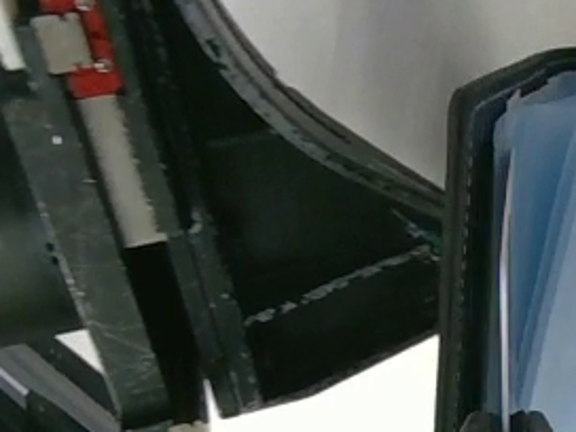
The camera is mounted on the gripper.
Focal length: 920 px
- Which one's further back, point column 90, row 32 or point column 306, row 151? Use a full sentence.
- Out of point column 90, row 32 and point column 306, row 151, the one further from the camera is point column 306, row 151.
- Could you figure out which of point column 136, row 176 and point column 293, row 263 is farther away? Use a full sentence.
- Comparing point column 293, row 263 and point column 136, row 176, the more distant object is point column 293, row 263.
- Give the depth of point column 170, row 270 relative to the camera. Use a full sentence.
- The distance between the lens and point column 170, row 270 is 193 millimeters.
